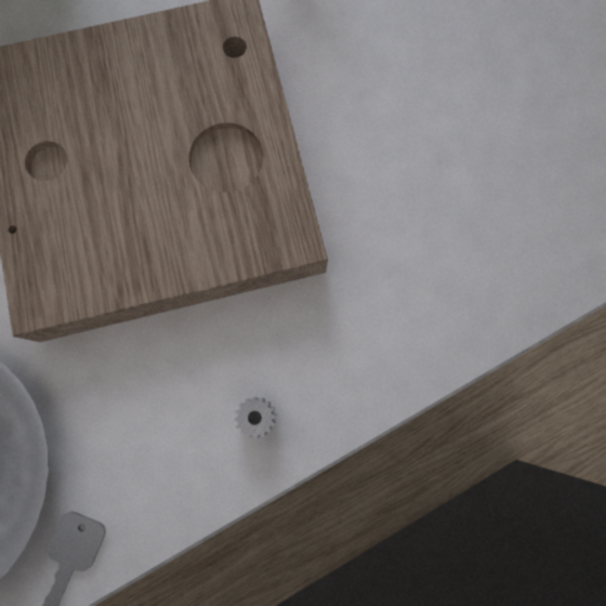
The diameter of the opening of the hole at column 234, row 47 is 1.3 centimetres.
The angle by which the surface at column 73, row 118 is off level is 0 degrees.
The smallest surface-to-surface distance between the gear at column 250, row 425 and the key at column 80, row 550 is 8.6 centimetres.
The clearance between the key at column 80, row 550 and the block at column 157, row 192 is 9.2 centimetres.
